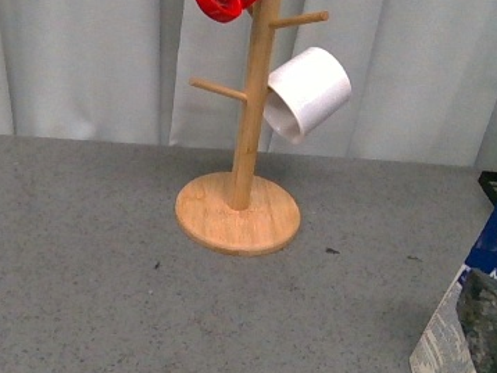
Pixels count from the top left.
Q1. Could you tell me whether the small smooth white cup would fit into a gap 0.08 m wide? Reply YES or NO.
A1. YES

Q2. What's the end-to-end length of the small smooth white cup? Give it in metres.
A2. 0.092 m

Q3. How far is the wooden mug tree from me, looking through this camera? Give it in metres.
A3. 0.570 m

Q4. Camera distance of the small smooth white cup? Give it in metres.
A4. 0.498 m

